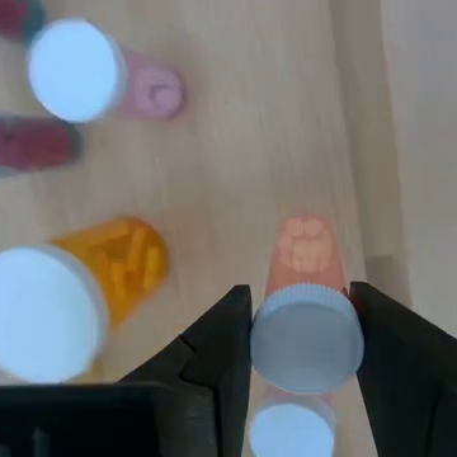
**In this image, is the small pink bottle seen at [95, 80] narrower than 10mm? (Y/N)**
N

**The small pink bottle seen at [95, 80] — depth? In millimetres, please. Just the number.**
110

**I want to know how far the white cap seen at [36, 306] is from the camera. In millimetres, please. Just the number.**
122

